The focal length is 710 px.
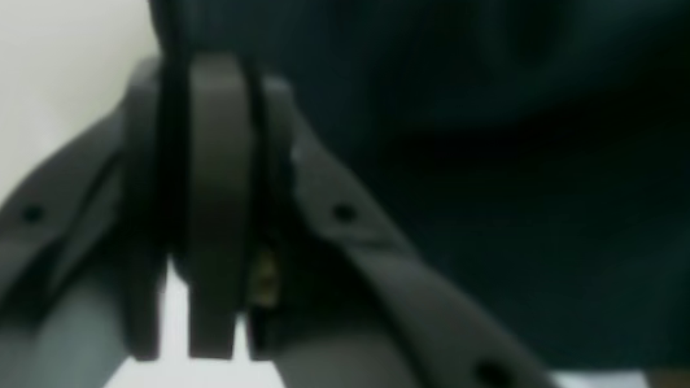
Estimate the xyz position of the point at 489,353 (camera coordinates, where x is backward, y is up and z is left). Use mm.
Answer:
(-71, -15, -13)

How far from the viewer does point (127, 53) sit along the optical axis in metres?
0.178

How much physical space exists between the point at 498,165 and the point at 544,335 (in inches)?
1.81

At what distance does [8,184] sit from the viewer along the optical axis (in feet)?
0.539

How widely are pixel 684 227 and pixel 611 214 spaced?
0.021m

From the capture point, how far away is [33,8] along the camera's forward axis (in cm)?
17.0

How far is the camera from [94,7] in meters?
0.176

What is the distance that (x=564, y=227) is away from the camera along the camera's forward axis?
207 millimetres

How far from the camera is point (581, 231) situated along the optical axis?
0.208 meters

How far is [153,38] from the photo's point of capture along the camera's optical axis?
0.181 meters

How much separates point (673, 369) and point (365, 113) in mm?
112

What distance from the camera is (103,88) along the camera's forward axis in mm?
175

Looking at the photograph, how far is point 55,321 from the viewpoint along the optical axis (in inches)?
3.08

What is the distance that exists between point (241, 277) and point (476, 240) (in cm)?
11.2

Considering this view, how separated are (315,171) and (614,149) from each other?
14.0cm

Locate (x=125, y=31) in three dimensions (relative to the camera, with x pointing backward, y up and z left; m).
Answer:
(-0.178, 0.043, 0.058)

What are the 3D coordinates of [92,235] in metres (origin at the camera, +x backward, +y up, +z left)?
(-0.082, -0.005, 0.031)
